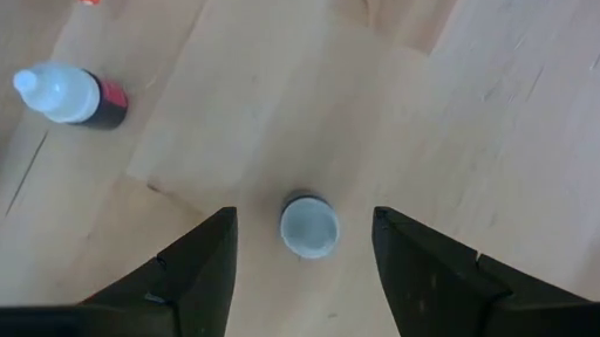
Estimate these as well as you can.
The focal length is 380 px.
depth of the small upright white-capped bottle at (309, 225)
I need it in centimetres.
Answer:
Somewhere near 11.9 centimetres.
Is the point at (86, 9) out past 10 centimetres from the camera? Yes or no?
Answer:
Yes
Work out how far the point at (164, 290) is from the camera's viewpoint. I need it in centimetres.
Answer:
6.1 centimetres, roughly.
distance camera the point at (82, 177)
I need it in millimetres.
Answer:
143 millimetres from the camera.
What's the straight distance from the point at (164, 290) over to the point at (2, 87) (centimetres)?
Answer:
That's roughly 13.4 centimetres.
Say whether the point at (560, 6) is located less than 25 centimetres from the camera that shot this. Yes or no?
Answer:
Yes
